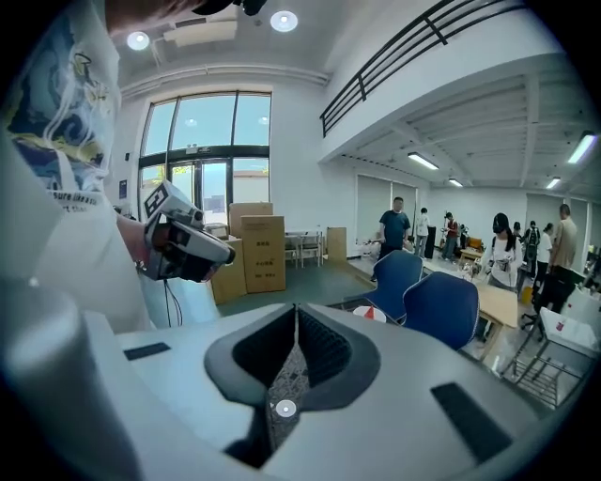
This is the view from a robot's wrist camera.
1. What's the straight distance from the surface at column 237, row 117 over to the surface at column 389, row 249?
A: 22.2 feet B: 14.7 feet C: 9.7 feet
B
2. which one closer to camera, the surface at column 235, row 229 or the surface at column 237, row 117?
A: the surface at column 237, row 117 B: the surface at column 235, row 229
B
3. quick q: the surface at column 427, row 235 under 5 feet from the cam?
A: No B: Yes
A
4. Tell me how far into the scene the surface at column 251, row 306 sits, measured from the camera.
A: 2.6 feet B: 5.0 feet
B
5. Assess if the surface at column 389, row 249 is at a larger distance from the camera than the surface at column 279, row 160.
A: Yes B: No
B
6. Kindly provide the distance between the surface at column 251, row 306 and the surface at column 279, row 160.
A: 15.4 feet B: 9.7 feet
B
